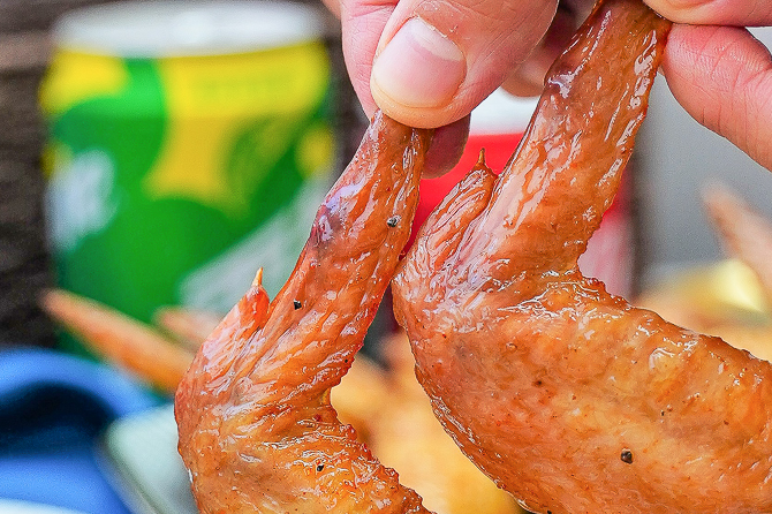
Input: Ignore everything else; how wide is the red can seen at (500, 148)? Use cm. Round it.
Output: 5 cm
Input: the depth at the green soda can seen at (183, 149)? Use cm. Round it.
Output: 49 cm
